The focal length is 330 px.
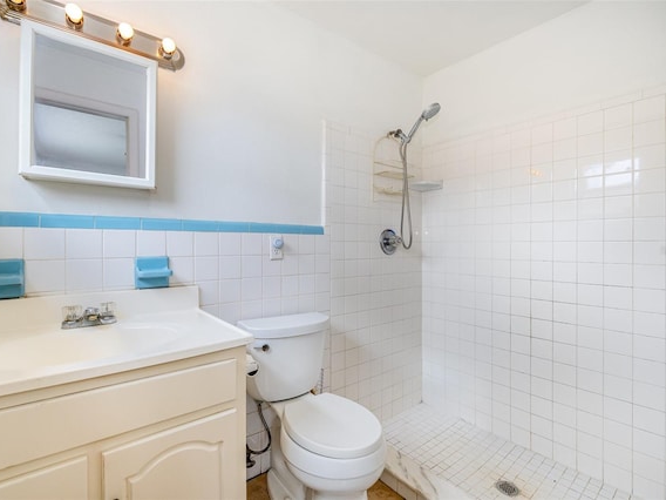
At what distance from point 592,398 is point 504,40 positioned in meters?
2.01

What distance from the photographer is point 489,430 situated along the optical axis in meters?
2.02

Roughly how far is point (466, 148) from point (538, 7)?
2.48ft

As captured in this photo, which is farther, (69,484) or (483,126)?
(483,126)

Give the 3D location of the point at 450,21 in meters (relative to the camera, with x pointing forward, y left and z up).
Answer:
(1.80, -0.64, 1.24)

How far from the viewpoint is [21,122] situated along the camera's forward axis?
103cm

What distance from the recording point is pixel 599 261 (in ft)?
5.36

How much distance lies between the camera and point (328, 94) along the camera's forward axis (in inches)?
73.4

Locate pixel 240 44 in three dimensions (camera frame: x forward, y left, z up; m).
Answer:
(1.53, 0.43, 0.96)

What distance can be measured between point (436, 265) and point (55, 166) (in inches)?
81.6

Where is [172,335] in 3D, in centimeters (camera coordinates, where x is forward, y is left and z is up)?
(108, 53, -28)

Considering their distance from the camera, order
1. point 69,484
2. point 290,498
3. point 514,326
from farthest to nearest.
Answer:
point 514,326, point 290,498, point 69,484

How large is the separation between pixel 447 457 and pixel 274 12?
248 cm

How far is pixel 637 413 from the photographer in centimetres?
153

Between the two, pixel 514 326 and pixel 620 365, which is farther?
pixel 514 326

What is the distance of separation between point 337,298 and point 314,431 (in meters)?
0.77

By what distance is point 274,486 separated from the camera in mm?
1459

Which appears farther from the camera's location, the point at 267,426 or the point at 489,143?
the point at 489,143

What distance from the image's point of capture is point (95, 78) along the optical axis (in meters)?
1.17

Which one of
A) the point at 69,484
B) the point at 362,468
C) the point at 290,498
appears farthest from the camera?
the point at 290,498

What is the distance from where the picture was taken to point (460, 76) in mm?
2188

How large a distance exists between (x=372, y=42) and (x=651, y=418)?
93.1 inches

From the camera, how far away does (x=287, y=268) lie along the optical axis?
1.69 metres
